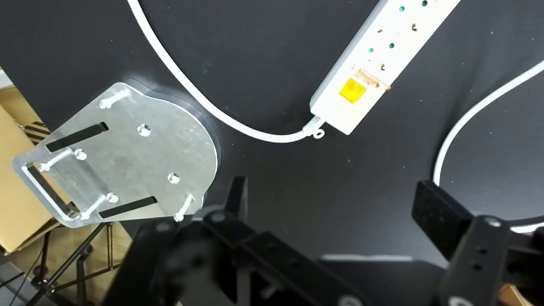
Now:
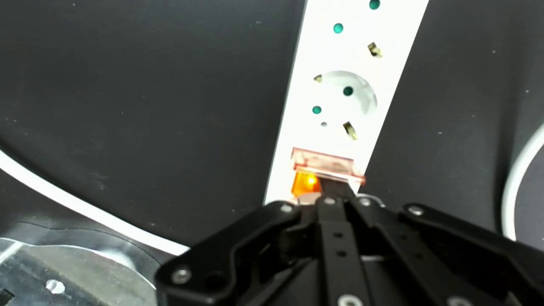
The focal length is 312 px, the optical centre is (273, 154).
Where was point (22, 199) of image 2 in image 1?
[142, 62]
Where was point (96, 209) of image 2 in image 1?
[194, 85]
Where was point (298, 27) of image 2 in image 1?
[370, 11]
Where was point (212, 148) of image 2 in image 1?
[289, 67]
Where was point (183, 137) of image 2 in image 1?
[274, 54]
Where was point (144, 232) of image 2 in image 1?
[219, 111]
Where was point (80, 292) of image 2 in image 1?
[160, 139]
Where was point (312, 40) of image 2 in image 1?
[381, 21]
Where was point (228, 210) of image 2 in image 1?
[281, 111]
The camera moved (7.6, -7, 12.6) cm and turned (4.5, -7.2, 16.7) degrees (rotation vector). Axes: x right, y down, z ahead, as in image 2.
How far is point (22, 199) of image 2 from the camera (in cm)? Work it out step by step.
Same point in image 1: (142, 62)
Lens distortion: small
With the camera's turn undone = (142, 62) rotated by (-4.5, 7.2, -16.7) degrees = (171, 125)
Shift in x = 171 - 22 = 149 px
Pixels from centre = 171 - 273 = -102 px
Depth = (focal length × move right - pixels from centre × move ahead) / shift = (312 × 7.6 - (-102) × 12.6) / 149 = (2371.2 - (-1285.2)) / 149 = 3656.4 / 149 = 24.5 cm
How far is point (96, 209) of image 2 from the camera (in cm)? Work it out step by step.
Same point in image 1: (194, 85)
Lens distortion: small
With the camera's turn undone = (194, 85) rotated by (-4.5, 7.2, -16.7) degrees = (223, 130)
Shift in x = 223 - 96 = 127 px
Pixels from centre = 223 - 273 = -50 px
Depth = (focal length × move right - pixels from centre × move ahead) / shift = (312 × 7.6 - (-50) × 12.6) / 127 = (2371.2 - (-630)) / 127 = 3001.2 / 127 = 23.6 cm
